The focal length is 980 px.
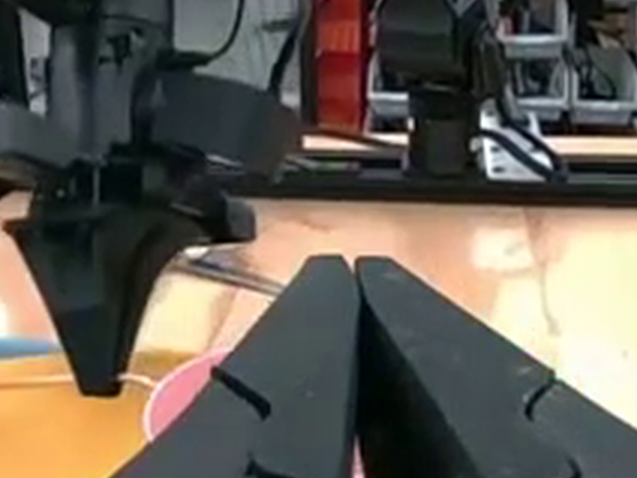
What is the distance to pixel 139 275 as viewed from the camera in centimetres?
40.9

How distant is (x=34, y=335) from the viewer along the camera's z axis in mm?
580

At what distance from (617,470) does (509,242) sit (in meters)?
0.66

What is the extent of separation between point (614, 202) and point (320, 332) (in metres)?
0.72

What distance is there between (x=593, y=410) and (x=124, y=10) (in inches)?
13.78

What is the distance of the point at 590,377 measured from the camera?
53.2 centimetres

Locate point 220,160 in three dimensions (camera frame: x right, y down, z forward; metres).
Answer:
(-0.040, -0.032, 0.393)

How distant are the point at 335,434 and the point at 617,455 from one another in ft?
0.06

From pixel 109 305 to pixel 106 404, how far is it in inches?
3.95

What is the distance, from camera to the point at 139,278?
1.345 feet

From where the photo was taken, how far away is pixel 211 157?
393 millimetres

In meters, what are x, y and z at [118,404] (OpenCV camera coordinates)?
(-0.099, 0.080, 0.483)

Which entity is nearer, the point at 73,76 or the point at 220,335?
the point at 73,76

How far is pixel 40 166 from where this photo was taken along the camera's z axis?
357mm

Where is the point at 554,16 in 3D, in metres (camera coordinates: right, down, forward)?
(0.618, -0.588, 2.560)

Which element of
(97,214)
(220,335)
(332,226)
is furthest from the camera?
(332,226)

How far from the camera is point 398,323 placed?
86mm

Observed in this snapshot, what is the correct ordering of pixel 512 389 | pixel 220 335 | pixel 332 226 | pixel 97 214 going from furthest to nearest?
pixel 332 226 > pixel 220 335 > pixel 97 214 > pixel 512 389

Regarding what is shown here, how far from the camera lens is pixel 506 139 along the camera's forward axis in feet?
2.61

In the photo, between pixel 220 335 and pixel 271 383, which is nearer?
pixel 271 383

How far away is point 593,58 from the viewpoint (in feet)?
8.55
